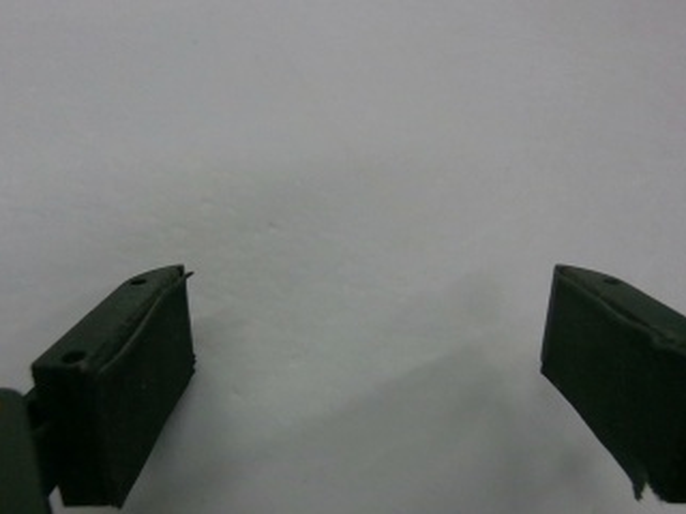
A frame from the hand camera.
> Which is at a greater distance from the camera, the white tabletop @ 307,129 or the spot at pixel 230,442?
The white tabletop @ 307,129.
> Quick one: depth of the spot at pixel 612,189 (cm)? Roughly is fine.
16 cm.
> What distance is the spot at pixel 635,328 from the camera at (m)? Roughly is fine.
0.07 m.
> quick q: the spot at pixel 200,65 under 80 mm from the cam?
Nope.
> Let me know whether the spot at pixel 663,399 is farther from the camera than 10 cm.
Nope.
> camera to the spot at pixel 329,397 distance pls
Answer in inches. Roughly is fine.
4 in.
